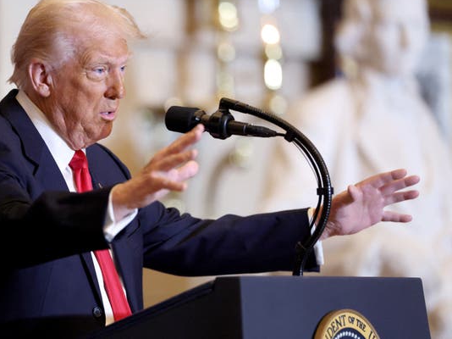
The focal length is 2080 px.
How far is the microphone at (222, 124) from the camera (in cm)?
441.8
